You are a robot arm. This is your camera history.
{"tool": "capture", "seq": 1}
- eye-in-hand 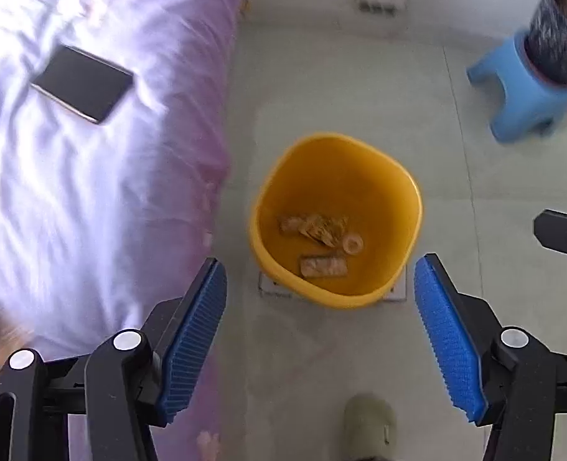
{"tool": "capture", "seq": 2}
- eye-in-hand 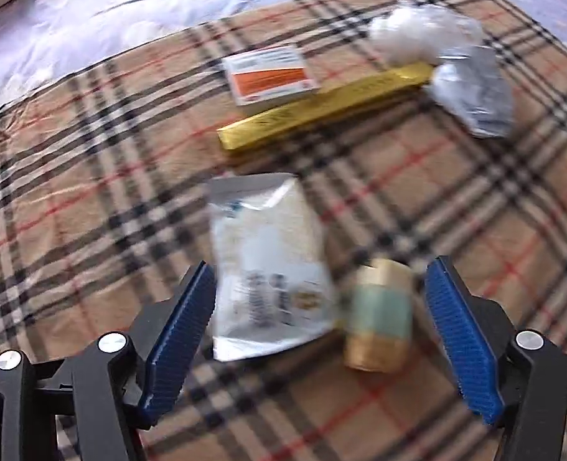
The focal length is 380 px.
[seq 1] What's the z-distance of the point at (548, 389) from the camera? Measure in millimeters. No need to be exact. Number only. 59
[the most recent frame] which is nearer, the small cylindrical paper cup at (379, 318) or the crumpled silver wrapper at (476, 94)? small cylindrical paper cup
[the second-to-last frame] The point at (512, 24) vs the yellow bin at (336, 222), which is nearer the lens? yellow bin at (336, 222)
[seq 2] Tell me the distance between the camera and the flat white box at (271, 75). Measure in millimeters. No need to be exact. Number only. 224
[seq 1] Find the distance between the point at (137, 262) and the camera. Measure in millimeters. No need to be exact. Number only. 358
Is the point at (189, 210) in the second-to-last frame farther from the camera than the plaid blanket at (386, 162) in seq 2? yes
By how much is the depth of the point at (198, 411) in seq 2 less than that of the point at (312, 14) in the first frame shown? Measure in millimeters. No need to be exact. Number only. 819
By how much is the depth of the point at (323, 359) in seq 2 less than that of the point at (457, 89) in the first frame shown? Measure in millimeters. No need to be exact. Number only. 828
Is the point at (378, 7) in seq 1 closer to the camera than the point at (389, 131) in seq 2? no
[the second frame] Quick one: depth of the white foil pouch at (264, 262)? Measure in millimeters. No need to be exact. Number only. 174
